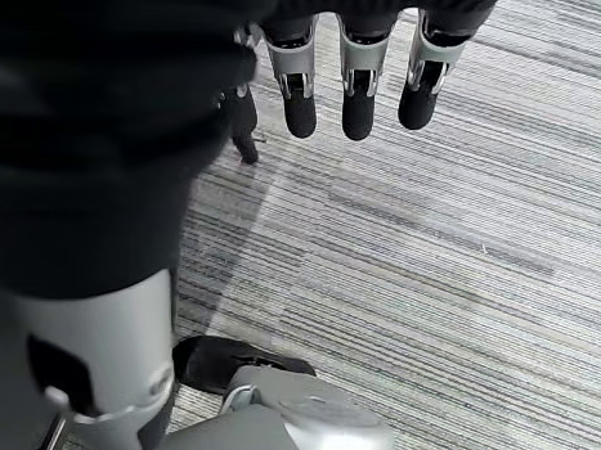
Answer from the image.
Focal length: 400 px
- range to the spot at (8, 311): 0.220 m
- farther one between the spot at (528, 104) and the spot at (494, 352): the spot at (528, 104)
- the spot at (411, 449) observed depth: 0.500 m
- direct distance the spot at (411, 449)–the spot at (223, 448): 0.429 m
- the spot at (115, 221) observed depth: 0.063 m
- depth to the spot at (223, 448): 0.159 m
- the spot at (317, 202) range from camera: 0.593 m
- distance from the spot at (115, 221) to the spot at (317, 202): 0.534 m
